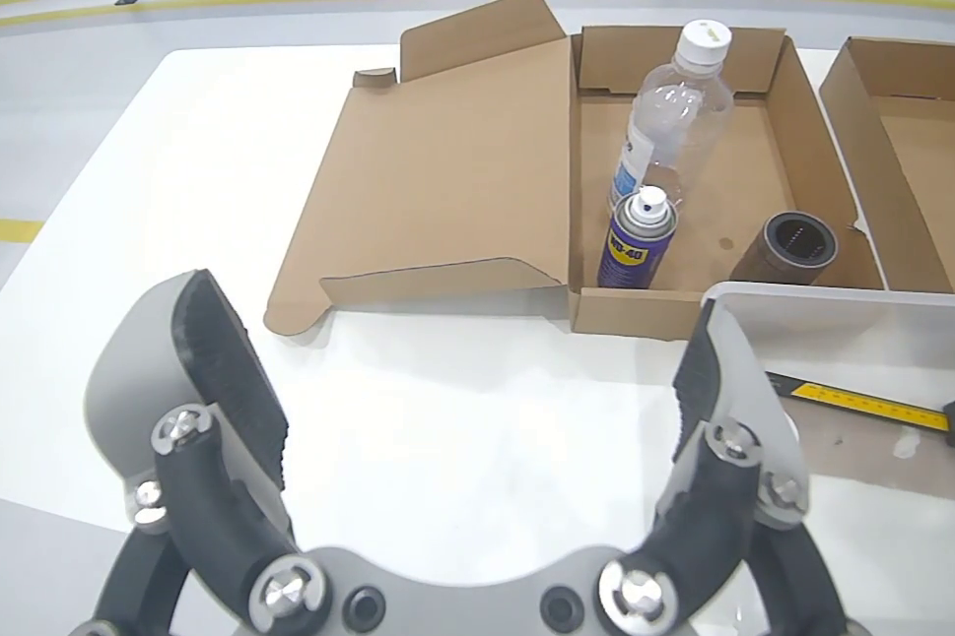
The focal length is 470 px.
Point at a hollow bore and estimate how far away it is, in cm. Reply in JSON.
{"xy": [788, 248], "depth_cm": 35.2}
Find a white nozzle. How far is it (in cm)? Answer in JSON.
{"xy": [651, 201], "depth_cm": 30.9}
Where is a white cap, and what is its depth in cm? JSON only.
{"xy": [705, 45], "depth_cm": 28.0}
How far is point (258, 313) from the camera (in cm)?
43.0
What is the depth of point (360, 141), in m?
0.52
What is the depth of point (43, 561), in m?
0.90
